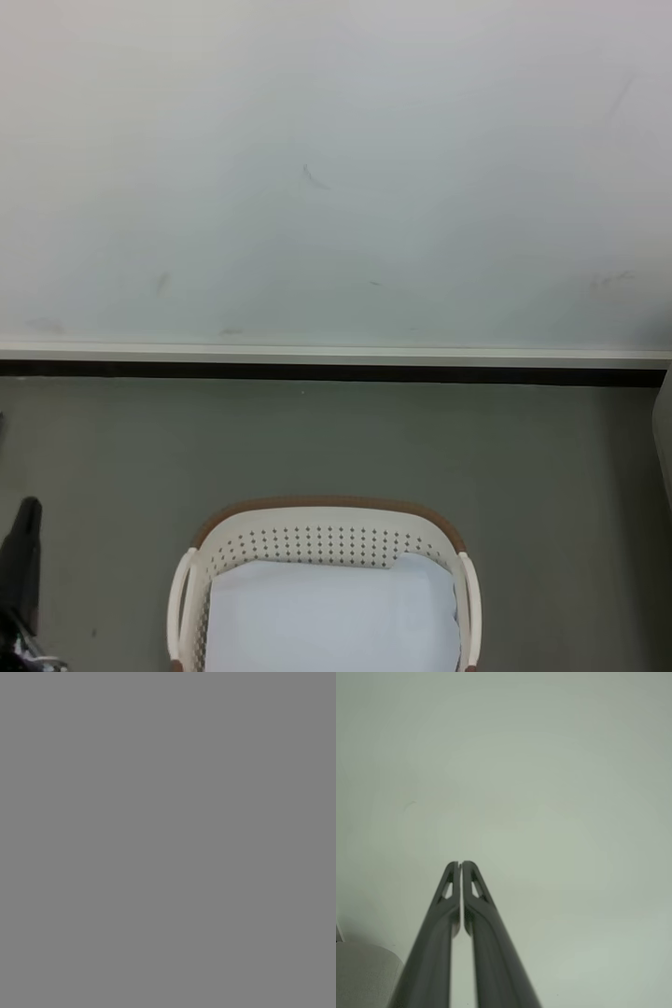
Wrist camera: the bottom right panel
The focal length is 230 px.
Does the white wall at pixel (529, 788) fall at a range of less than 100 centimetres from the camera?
yes
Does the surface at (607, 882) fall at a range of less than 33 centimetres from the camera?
no
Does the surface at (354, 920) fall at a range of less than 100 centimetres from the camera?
yes
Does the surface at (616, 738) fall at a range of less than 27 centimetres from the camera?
no
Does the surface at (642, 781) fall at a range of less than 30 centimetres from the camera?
no
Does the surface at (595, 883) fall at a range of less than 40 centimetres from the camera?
no
